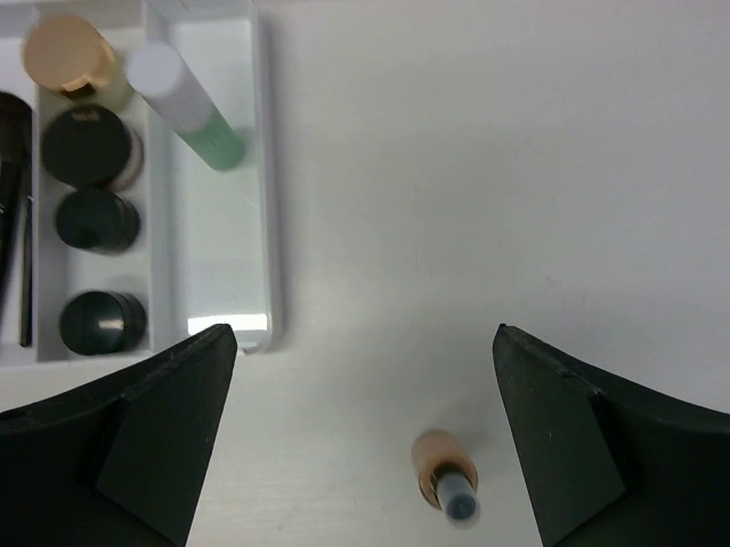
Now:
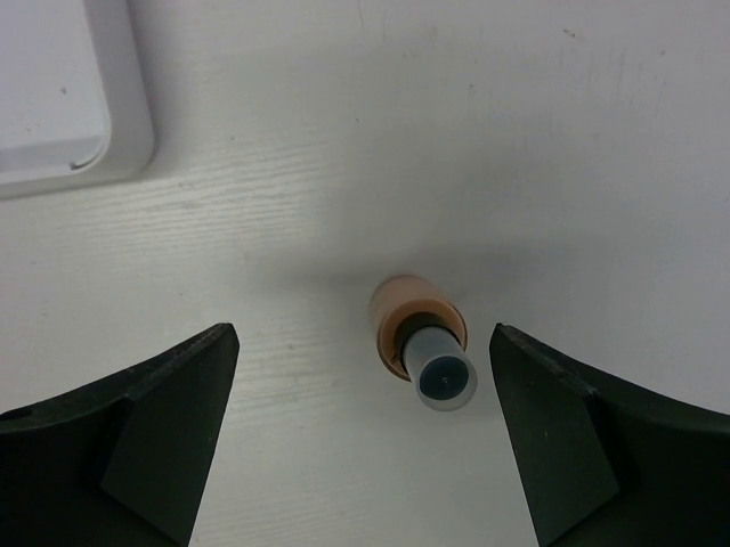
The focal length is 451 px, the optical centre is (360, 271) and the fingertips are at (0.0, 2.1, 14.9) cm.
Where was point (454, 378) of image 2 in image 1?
[468, 508]
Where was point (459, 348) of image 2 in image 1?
[471, 490]
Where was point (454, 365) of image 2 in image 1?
[468, 500]
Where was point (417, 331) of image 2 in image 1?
[446, 474]
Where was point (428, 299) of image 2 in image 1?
[455, 453]
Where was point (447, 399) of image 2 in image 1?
[464, 519]
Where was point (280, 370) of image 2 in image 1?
[344, 494]
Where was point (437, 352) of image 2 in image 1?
[458, 490]
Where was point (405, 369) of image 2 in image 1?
[437, 500]
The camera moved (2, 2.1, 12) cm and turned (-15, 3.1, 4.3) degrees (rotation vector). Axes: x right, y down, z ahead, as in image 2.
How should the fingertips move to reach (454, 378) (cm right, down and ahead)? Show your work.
In image 1: (468, 508)
Lens distortion: small, but the shift is too small to rely on once the turn is undone
Depth by eye ≈ 13.6 cm
Right of the camera = (x - centre x) · depth / focal length = (454 - 360) · 13.6 / 451 = 2.8 cm
Down from the camera = (y - centre y) · depth / focal length = (378 - 271) · 13.6 / 451 = 3.2 cm
Offset = (right, down, depth) - fingertips = (2.8, 3.2, 13.6) - (0.0, 2.1, 14.9) = (2.8, 1.1, -1.3) cm
If I closed now, would that point be between the fingertips? maybe
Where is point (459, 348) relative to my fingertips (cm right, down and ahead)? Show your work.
In image 1: (471, 490)
Lens distortion: small
Corrected for the turn = (471, 490) rotated by (15, -3.1, -4.3) degrees = (448, 349)
Shift in x = 448 - 459 = -11 px
Pixels from centre = 448 - 360 = 88 px
Depth = (focal length · move right - pixels from centre · move ahead) / shift = (451 · 2 - 88 · 12) / (-11) = (902 - 1056) / (-11) = -154 / (-11) = 14.0 cm
Right of the camera = (x - centre x) · depth / focal length = (459 - 360) · 14.0 / 451 = 3.1 cm
Down from the camera = (y - centre y) · depth / focal length = (348 - 271) · 14.0 / 451 = 2.4 cm
Offset = (right, down, depth) - fingertips = (3.1, 2.4, 14.0) - (0.0, 2.1, 14.9) = (3.1, 0.3, -0.9) cm
If I closed now, would that point be between the fingertips? maybe
